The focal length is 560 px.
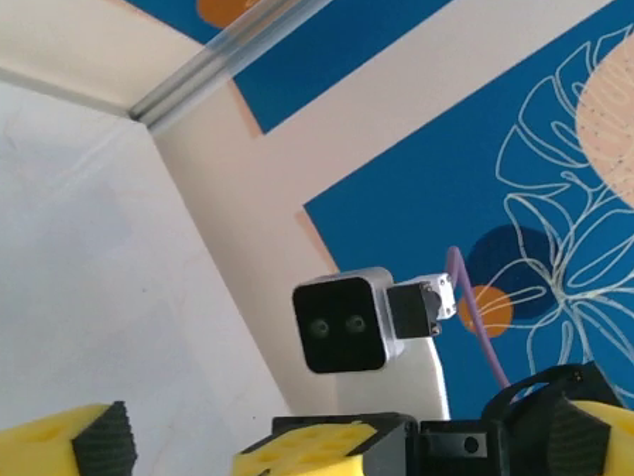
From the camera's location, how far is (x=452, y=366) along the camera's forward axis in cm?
66.6

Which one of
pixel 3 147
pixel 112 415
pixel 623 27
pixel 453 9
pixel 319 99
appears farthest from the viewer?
pixel 319 99

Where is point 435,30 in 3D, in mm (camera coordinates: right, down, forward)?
(147, -257, 675)

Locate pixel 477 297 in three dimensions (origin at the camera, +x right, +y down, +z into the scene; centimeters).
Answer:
(19.1, 7.0, 65.6)

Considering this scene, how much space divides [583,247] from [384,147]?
262 mm

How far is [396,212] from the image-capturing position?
2.271ft

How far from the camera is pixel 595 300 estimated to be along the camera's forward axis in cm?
61.0

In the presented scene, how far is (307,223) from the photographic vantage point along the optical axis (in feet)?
2.407

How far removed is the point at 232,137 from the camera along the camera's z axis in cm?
77.4

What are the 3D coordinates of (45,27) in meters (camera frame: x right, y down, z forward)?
(-0.281, -0.219, 0.573)

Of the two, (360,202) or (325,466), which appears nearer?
(325,466)

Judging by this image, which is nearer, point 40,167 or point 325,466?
point 325,466

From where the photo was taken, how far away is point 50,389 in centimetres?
41.5

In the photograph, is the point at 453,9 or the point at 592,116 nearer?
the point at 592,116

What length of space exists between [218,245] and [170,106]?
211 mm

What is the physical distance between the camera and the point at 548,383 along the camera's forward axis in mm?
283

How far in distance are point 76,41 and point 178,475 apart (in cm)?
46.5

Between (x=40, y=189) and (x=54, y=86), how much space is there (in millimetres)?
192

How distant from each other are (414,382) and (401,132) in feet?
1.628

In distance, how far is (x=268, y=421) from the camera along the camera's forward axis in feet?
2.078

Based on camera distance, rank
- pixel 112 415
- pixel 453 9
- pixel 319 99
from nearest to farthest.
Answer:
pixel 112 415 → pixel 453 9 → pixel 319 99

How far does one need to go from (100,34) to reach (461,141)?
1.427ft

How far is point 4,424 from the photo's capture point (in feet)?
1.217
